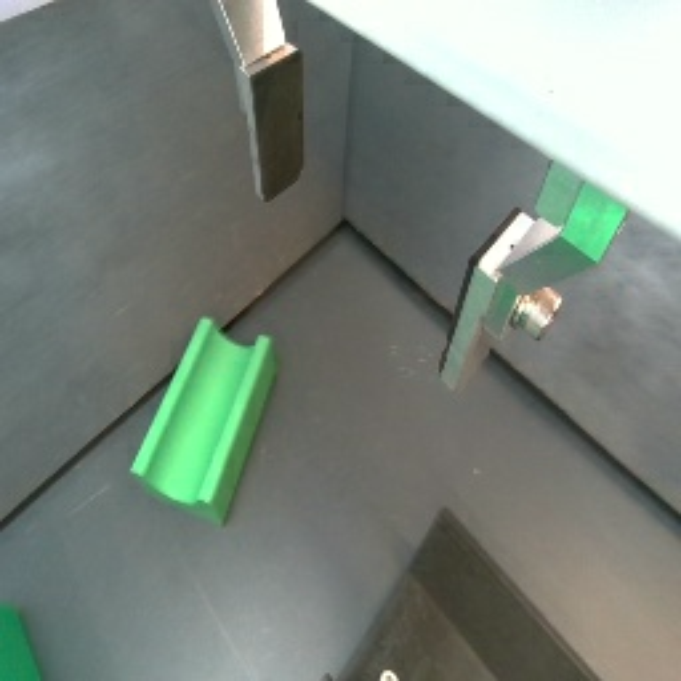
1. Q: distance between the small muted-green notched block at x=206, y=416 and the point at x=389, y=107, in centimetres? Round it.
~26 centimetres
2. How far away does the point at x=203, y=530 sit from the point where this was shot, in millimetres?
~284 millimetres
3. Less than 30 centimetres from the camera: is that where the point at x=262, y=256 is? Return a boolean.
false
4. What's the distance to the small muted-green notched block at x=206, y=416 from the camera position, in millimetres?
~304 millimetres
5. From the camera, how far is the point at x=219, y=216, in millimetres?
~347 millimetres
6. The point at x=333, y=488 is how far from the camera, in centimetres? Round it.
~30 centimetres
